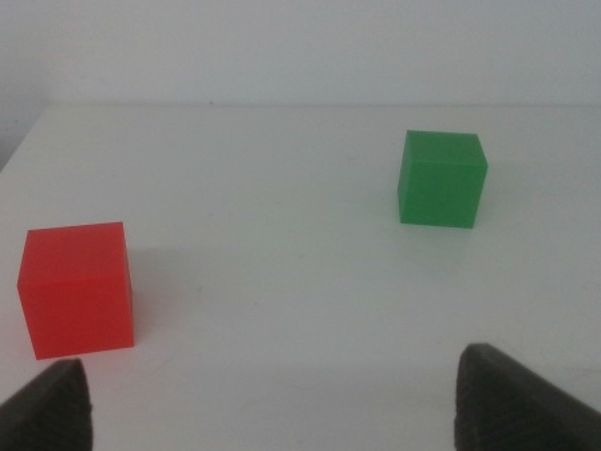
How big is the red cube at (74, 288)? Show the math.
Actual size: about 6.8 cm
Edges: (67, 228), (82, 352)
Size in pixels = sqrt((82 - 67)^2 + (352 - 228)^2) = 125 px
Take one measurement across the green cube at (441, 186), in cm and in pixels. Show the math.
Actual size: about 6.8 cm
Edges: (439, 225), (445, 133)
Size in pixels = sqrt((445 - 439)^2 + (225 - 133)^2) = 92 px
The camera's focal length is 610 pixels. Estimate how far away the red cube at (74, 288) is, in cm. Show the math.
Depth = focal length * actual size / size in pixels = 610 * 6.8 / 125 = 33.2 cm
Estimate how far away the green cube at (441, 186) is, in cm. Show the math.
Depth = focal length * actual size / size in pixels = 610 * 6.8 / 92 = 45.1 cm
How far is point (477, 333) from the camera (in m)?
0.345
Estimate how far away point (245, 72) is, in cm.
60.7
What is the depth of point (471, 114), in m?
0.608
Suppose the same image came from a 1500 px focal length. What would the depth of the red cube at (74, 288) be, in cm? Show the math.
Depth = focal length * actual size / size in pixels = 1500 * 6.8 / 125 = 81.6 cm
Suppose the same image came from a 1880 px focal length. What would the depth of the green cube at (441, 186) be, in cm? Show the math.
Depth = focal length * actual size / size in pixels = 1880 * 6.8 / 92 = 139.0 cm
